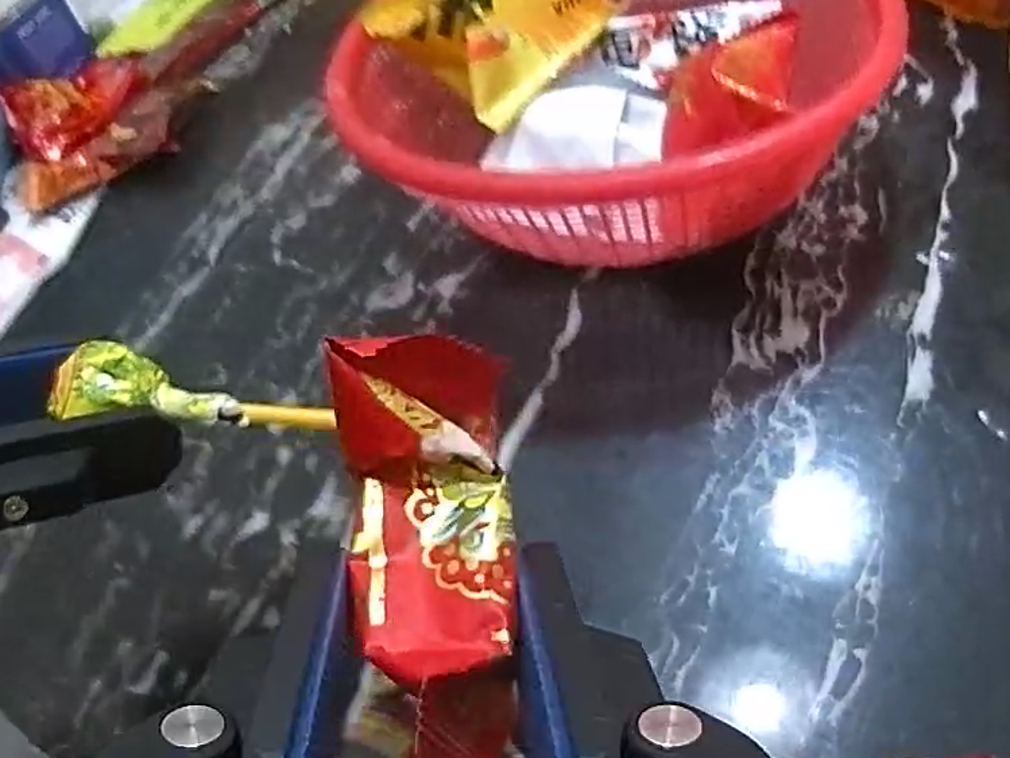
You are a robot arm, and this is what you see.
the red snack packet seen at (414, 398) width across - 22 mm
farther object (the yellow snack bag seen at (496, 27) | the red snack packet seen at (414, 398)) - the yellow snack bag
